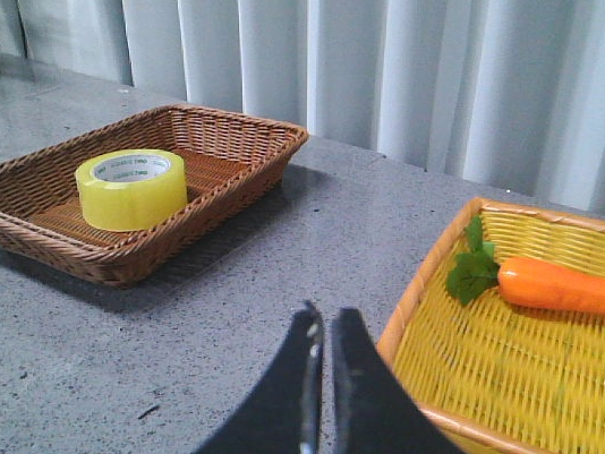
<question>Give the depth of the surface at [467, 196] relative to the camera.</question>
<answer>0.685 m.</answer>
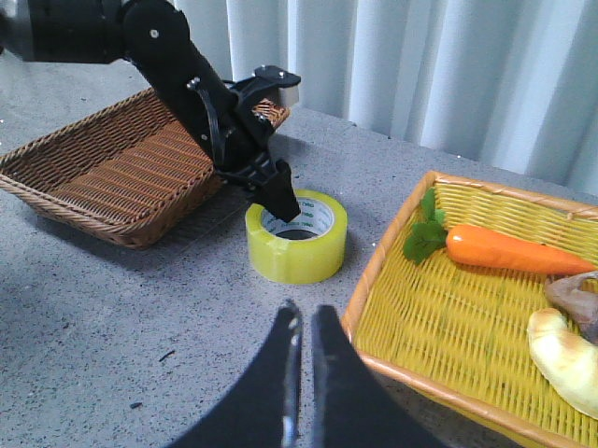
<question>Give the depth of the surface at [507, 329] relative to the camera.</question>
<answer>0.420 m.</answer>
